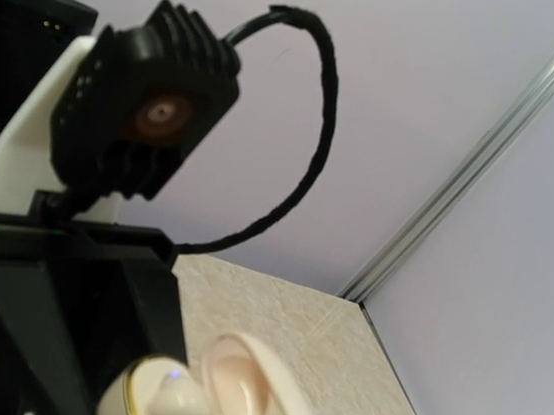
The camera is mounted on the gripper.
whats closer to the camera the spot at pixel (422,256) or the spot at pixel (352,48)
The spot at pixel (352,48)

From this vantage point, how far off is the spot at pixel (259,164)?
0.729 m

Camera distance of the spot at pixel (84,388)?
0.117 m

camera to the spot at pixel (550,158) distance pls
0.749 m

